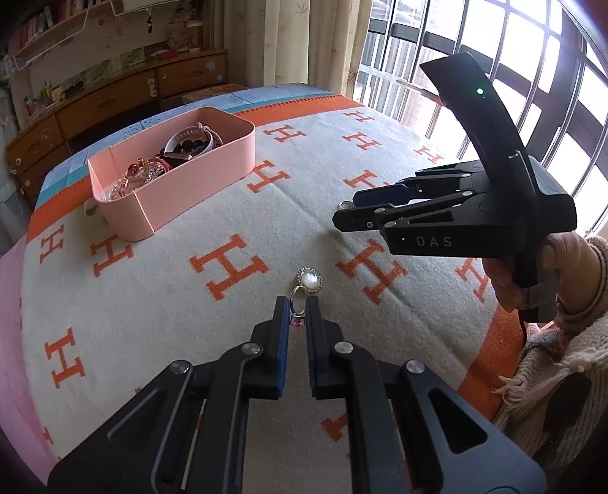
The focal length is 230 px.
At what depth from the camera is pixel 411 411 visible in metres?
0.049

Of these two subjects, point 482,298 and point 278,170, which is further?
point 278,170

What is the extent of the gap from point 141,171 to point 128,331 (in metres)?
0.168

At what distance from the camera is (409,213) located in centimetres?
13.3

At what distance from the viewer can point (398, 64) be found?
0.533 m

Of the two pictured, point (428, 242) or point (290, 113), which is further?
point (290, 113)

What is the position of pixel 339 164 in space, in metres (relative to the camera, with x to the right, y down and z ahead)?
(0.051, -0.090, 0.270)

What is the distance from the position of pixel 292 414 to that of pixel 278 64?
0.869 metres

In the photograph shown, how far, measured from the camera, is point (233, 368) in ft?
0.217

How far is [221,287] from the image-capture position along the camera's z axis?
0.521 feet

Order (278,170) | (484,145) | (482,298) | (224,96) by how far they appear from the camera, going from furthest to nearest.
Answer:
1. (224,96)
2. (278,170)
3. (482,298)
4. (484,145)

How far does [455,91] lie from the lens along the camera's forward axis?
0.077m

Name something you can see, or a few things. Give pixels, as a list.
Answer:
- red-stone ring [345,205]
- silver ring [296,301]

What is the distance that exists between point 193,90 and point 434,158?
41.31 inches

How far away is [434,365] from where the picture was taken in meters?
0.130

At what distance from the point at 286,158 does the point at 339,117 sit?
181 mm

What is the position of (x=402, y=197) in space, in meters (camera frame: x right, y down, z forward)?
(0.090, -0.035, 0.184)

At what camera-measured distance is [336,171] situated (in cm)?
26.0
